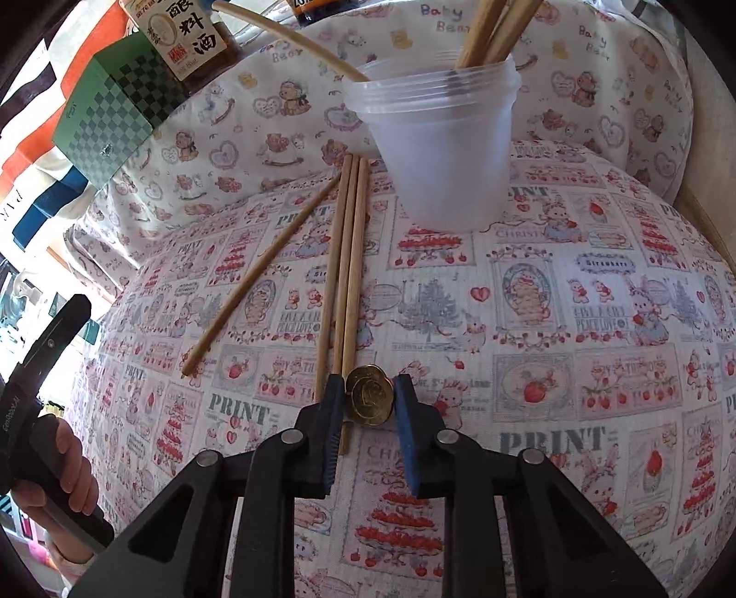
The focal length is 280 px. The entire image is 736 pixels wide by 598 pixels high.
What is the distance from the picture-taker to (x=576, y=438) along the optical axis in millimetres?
91

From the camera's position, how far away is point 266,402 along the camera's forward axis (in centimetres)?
15.3

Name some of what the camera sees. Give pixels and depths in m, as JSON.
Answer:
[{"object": "gold cap", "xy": [369, 398], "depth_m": 0.123}, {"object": "cup", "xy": [441, 152], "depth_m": 0.119}]

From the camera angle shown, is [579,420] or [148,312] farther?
[148,312]

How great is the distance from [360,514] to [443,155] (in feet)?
0.58

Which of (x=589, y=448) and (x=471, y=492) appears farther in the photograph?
(x=589, y=448)

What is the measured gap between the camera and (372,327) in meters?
0.16

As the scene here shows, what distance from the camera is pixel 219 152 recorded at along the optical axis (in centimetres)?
23.3

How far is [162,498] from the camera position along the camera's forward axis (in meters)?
0.04

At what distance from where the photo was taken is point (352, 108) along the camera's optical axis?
117mm

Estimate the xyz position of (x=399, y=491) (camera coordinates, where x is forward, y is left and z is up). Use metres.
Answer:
(0.108, -0.014, -0.081)

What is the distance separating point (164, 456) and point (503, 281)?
26.6 cm

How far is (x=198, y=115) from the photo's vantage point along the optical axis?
0.19 meters

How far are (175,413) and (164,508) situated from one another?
0.542 ft

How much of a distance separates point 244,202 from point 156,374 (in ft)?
0.70

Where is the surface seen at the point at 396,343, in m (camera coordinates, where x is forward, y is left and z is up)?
(0.146, -0.014, -0.017)

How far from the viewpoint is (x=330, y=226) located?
214 mm

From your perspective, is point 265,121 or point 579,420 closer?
point 579,420
